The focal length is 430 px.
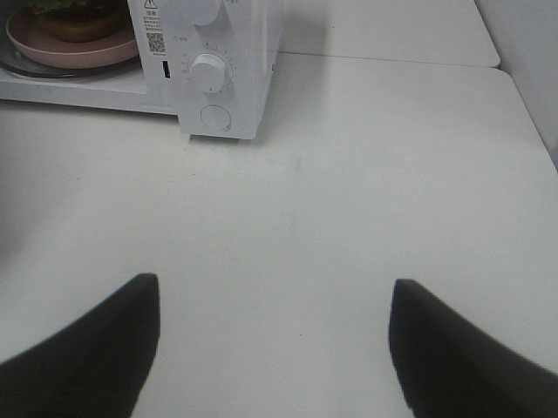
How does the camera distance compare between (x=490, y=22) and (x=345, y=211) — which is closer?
(x=345, y=211)

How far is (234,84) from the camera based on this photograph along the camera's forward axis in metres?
0.47

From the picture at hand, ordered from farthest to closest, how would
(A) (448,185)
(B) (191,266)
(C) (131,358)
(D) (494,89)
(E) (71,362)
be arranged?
1. (D) (494,89)
2. (A) (448,185)
3. (B) (191,266)
4. (C) (131,358)
5. (E) (71,362)

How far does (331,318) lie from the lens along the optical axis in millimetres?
385

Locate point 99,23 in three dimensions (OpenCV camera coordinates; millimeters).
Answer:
(-236, -223, 579)

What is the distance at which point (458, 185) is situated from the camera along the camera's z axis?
49.8 centimetres

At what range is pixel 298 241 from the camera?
440mm

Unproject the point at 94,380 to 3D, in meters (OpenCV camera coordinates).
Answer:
(-0.032, 0.032, 0.075)

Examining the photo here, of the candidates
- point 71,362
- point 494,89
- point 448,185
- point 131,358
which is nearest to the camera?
point 71,362

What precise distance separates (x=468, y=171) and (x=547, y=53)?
19.4 centimetres

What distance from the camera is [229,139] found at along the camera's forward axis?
0.54 m

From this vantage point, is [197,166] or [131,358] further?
[197,166]

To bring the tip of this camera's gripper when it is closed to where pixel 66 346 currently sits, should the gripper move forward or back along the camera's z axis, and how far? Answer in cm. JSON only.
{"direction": "back", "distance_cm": 4.3}

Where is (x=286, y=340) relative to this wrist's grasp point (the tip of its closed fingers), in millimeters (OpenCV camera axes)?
(6, 94, 250)

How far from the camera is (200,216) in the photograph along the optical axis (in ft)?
1.51

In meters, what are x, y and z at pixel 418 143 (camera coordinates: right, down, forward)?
(0.173, -0.063, 0.545)

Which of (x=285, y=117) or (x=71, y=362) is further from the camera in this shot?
(x=285, y=117)

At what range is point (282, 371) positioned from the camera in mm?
353

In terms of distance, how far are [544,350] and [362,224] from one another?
0.19 m

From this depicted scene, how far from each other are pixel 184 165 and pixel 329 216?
0.592ft

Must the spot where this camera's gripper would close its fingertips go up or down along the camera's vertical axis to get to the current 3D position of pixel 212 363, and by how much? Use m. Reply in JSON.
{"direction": "down", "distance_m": 0.107}

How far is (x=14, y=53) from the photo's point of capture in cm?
57.1

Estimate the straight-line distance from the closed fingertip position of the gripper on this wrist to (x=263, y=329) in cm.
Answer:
27.0

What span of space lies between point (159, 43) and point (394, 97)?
0.33 m

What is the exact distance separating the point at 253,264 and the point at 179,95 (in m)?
0.21

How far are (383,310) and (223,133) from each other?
270 mm

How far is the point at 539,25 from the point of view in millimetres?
577
